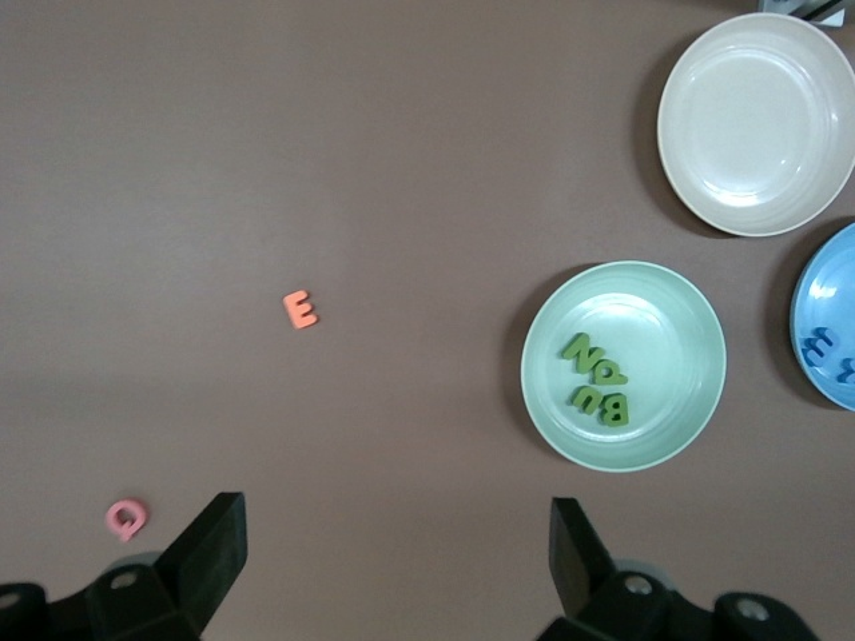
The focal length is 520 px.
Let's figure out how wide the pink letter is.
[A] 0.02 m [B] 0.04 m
[B] 0.04 m
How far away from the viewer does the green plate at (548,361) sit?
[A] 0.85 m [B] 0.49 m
[B] 0.49 m
